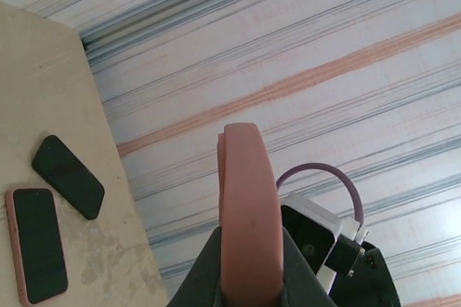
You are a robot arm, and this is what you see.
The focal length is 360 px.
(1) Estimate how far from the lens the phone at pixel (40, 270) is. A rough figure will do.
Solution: 46cm, roughly.
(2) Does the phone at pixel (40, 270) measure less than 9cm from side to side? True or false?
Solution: true
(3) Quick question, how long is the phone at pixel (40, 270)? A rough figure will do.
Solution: 15cm.
